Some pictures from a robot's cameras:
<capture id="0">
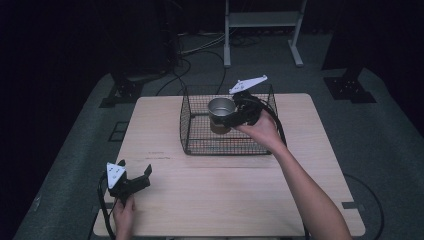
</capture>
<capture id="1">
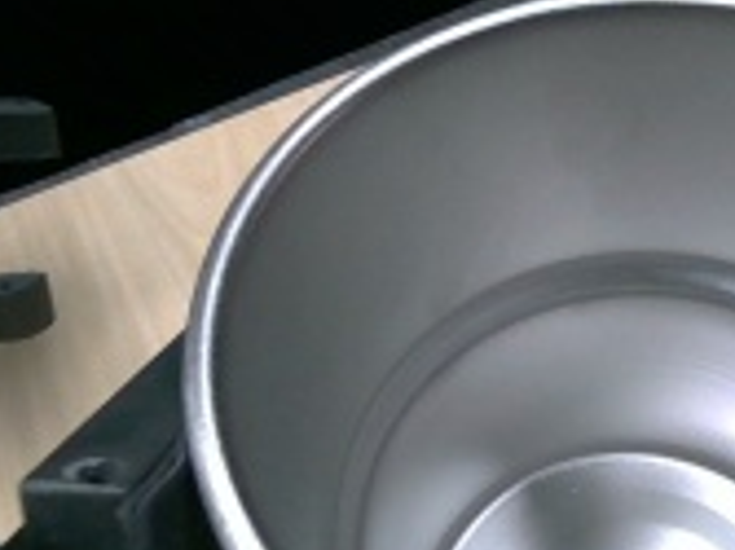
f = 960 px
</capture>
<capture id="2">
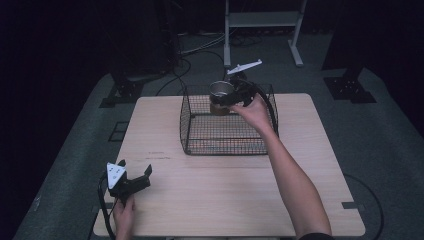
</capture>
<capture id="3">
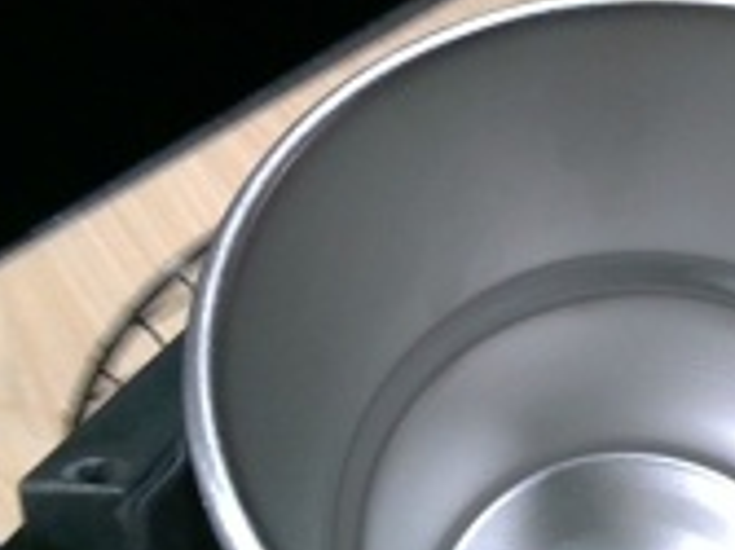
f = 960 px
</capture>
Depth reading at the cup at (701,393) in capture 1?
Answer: approximately 4.2in
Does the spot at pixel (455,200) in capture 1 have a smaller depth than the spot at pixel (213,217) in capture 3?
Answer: yes
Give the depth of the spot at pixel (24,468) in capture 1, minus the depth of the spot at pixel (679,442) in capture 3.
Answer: 11.4in
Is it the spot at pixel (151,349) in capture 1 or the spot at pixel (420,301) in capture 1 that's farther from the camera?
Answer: the spot at pixel (151,349) in capture 1
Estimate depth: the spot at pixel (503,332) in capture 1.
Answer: approximately 4.1in
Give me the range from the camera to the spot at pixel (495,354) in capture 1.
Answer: approximately 4.1in
